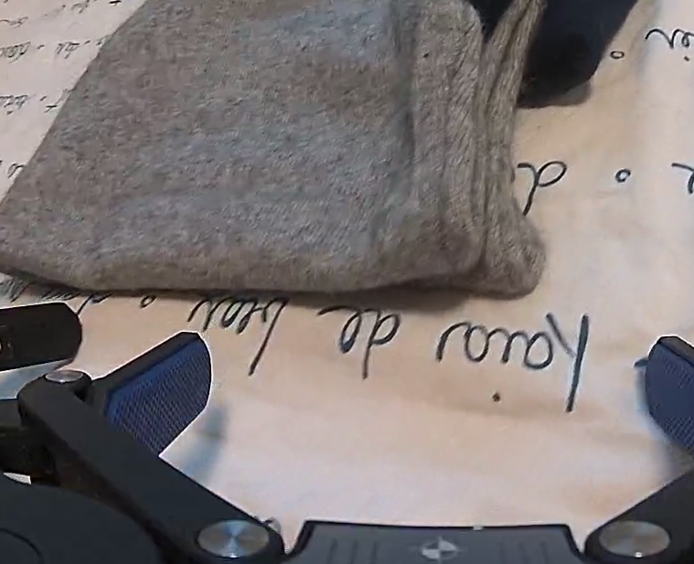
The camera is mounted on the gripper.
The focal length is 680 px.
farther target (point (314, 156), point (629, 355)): point (314, 156)
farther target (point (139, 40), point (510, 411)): point (139, 40)
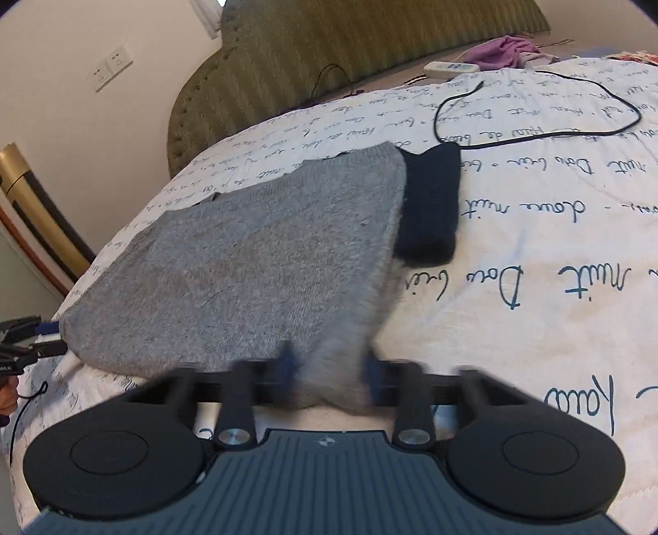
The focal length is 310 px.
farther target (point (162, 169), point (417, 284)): point (162, 169)
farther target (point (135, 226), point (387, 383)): point (135, 226)
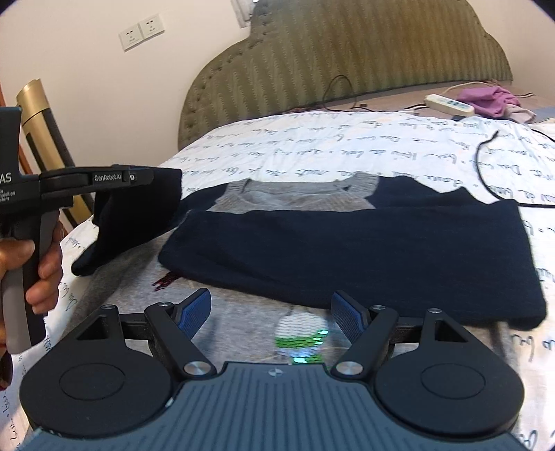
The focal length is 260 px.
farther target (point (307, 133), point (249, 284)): point (307, 133)
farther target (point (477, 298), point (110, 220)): point (110, 220)
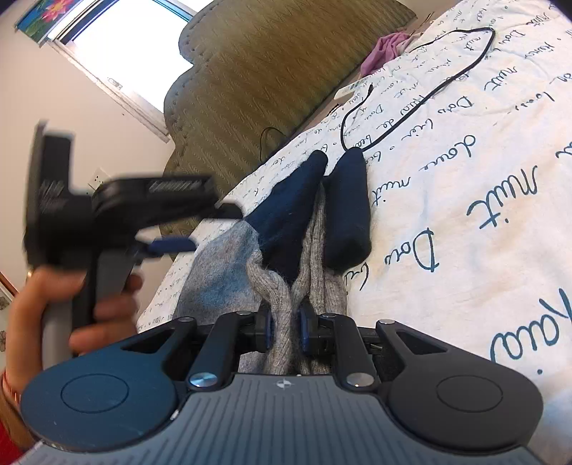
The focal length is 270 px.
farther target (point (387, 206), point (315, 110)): point (315, 110)
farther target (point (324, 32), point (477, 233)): point (324, 32)
